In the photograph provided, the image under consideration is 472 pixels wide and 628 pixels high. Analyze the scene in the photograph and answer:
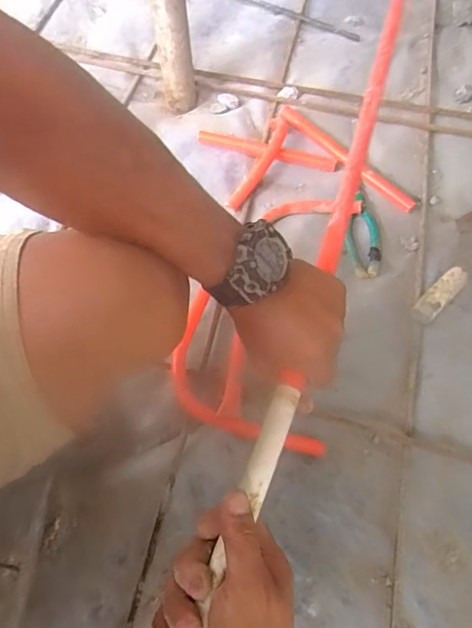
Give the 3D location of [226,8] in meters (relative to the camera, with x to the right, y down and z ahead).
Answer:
(-0.022, -0.720, 1.071)

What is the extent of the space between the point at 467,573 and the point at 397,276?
406mm

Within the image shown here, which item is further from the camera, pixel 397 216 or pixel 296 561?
pixel 397 216

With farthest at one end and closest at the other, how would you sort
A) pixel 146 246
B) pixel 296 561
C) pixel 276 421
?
pixel 296 561
pixel 276 421
pixel 146 246

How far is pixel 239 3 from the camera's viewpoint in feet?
3.529

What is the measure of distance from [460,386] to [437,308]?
0.117m

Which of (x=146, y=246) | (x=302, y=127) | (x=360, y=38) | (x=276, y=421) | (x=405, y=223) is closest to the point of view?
(x=146, y=246)

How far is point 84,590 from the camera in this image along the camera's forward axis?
1.747 feet

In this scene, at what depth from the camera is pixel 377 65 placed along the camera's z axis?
0.635 metres

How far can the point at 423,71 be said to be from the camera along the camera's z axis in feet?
3.115

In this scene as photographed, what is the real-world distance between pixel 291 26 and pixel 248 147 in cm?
41.2

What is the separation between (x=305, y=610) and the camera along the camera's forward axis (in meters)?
0.509

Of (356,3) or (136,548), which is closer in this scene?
(136,548)

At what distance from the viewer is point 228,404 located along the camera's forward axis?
0.585 meters

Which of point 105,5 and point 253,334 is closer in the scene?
point 253,334

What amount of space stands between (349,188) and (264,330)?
0.219 metres

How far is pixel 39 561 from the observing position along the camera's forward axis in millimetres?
547

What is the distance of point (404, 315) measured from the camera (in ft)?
2.148

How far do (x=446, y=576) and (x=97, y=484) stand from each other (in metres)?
0.444

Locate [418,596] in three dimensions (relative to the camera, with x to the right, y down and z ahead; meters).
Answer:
(0.213, 0.330, 0.515)

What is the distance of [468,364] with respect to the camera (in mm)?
593

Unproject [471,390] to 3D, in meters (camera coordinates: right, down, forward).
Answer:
(0.309, 0.100, 0.583)

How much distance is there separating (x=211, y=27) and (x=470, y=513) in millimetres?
1085
